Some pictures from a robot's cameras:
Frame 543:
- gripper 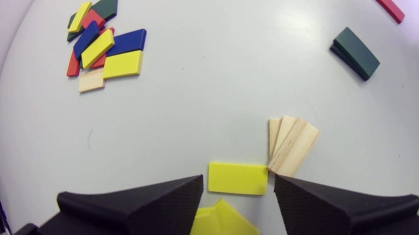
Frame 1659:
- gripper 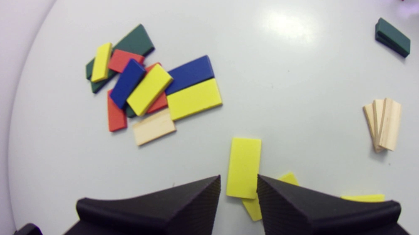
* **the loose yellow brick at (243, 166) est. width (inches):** 0.8
